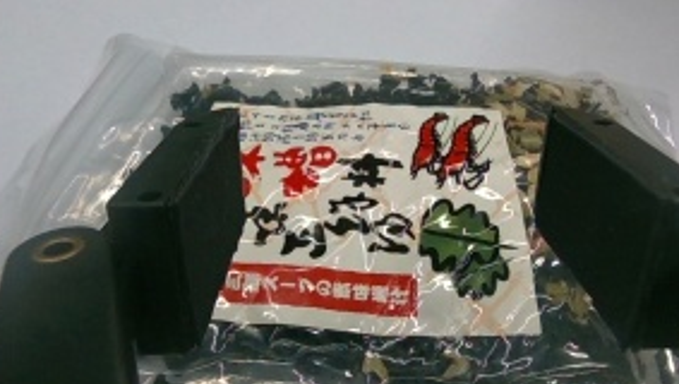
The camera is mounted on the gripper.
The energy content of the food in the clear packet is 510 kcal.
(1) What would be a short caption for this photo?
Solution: Gripper over a clear packet of dried food
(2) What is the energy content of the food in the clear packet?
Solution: The food in the clear packet has an energy content of 510 kcal.
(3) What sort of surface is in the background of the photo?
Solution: The background is a plain, pale surface.
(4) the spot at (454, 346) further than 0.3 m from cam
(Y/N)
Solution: N.
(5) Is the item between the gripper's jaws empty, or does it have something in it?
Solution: It has something in it.
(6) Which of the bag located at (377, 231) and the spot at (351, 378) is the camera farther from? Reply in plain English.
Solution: The bag located at (377, 231) is further.
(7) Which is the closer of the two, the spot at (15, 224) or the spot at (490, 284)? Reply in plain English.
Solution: The spot at (490, 284) sits closer.
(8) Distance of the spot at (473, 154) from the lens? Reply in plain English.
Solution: Close to 0.192 m.
